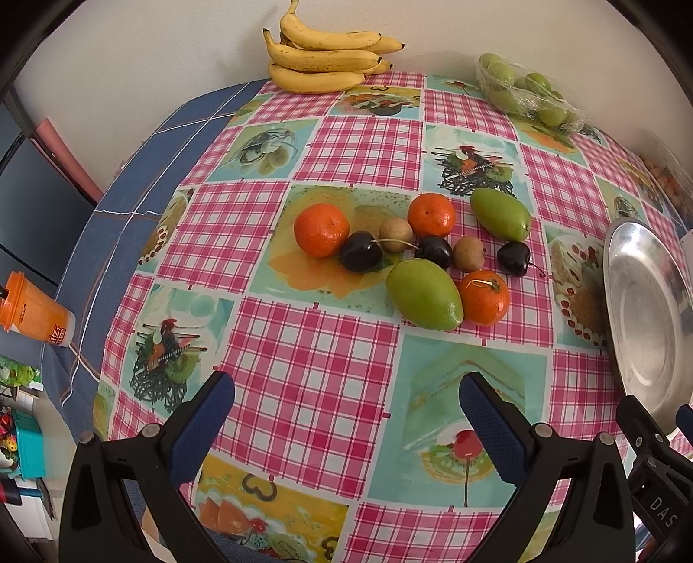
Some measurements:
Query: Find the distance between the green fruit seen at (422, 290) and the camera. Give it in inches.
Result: 6.1 in or so.
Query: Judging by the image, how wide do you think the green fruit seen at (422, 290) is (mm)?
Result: 53 mm wide.
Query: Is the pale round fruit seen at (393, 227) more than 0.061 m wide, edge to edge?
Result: No.
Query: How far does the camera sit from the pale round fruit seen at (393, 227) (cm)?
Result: 18.4 cm.
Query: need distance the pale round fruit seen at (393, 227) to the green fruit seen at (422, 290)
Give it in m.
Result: About 0.056 m apart.
